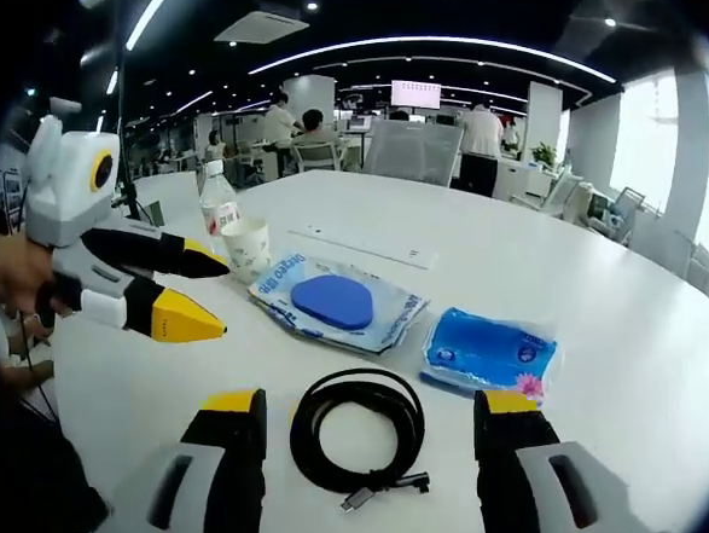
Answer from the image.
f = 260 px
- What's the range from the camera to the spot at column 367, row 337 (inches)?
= 10
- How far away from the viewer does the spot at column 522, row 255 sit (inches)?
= 18
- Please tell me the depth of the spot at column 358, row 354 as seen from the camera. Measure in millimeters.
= 257
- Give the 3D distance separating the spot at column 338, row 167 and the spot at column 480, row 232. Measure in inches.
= 101
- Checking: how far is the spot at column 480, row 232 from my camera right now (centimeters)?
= 54
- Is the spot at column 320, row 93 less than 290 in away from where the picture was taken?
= Yes.
